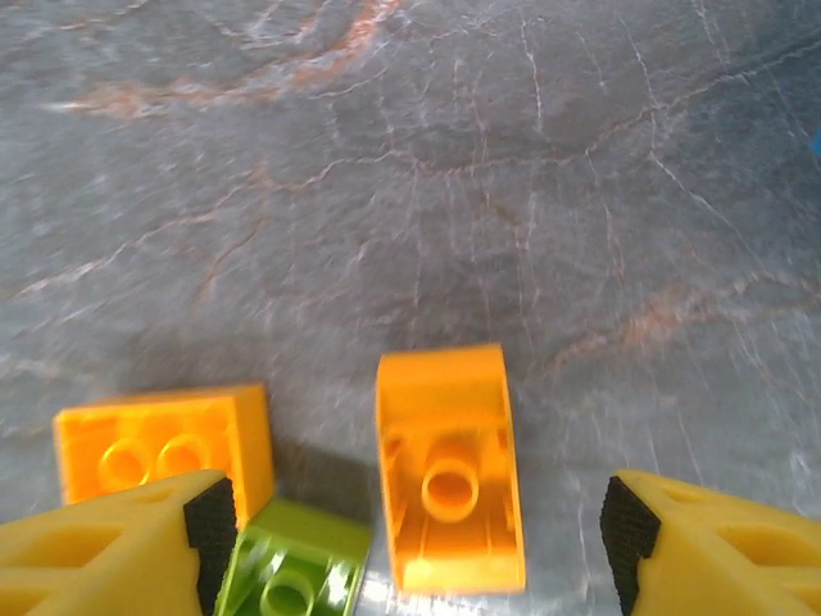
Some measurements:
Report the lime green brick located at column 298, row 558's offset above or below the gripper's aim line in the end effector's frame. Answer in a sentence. For the arm to point straight at the lime green brick located at column 298, row 558, its up/down shift in the gripper's own frame is 0.039 meters down.
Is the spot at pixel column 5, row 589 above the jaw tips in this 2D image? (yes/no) No.
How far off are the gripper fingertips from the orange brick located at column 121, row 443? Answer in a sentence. The distance separating the orange brick located at column 121, row 443 from the fingertips is 0.081 meters.
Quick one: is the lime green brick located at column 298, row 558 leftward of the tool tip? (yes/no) yes
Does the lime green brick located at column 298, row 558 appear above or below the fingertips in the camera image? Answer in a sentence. In the camera image, the lime green brick located at column 298, row 558 is below the fingertips.
